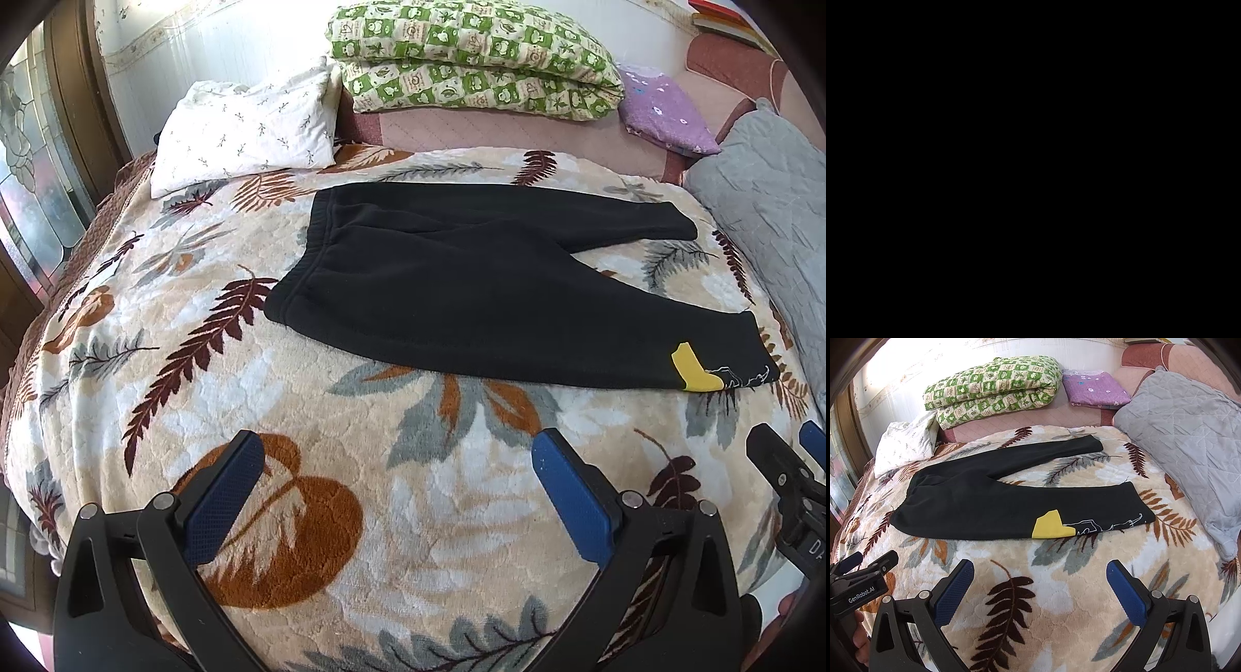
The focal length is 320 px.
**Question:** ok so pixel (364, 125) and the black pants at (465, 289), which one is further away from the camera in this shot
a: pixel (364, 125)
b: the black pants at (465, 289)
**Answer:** a

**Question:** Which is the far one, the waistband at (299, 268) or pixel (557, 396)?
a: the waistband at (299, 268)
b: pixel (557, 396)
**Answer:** a

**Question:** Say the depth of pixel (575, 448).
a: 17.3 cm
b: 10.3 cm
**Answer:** a

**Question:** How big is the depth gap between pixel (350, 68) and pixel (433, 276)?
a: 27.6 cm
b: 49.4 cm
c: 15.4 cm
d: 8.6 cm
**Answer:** c

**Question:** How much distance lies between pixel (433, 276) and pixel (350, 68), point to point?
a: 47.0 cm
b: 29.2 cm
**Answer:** a

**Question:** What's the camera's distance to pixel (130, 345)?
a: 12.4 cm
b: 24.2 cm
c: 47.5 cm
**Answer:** b

